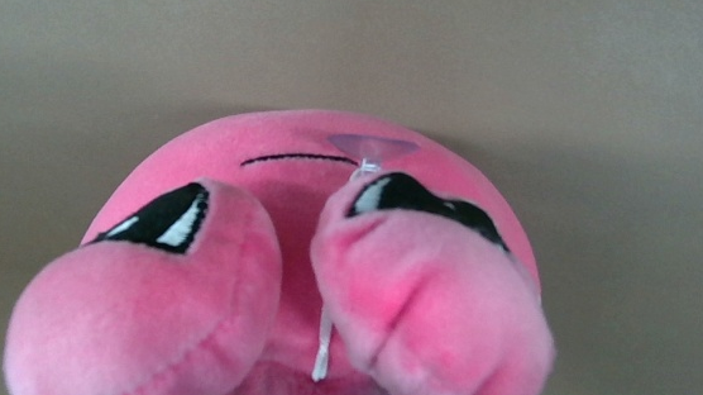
* **fingertip distance (the toy):** 0.06 metres
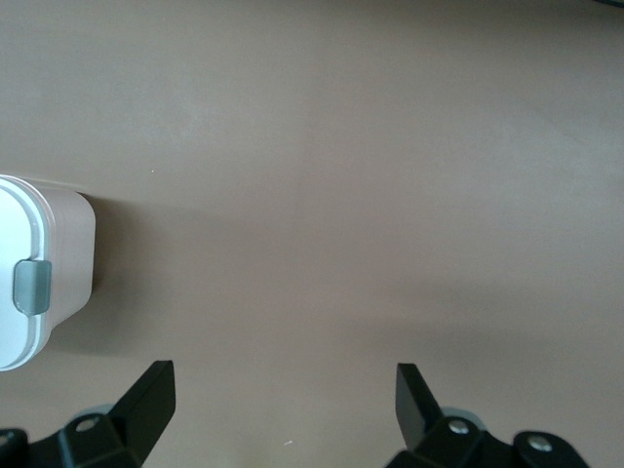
* **fingertip distance (the lid):** 0.43 metres
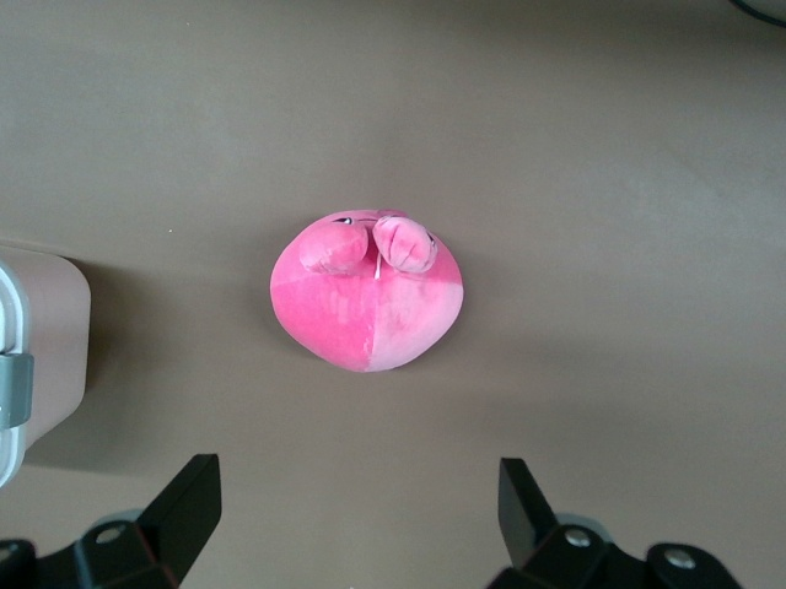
* **fingertip distance (the toy):** 0.26 metres
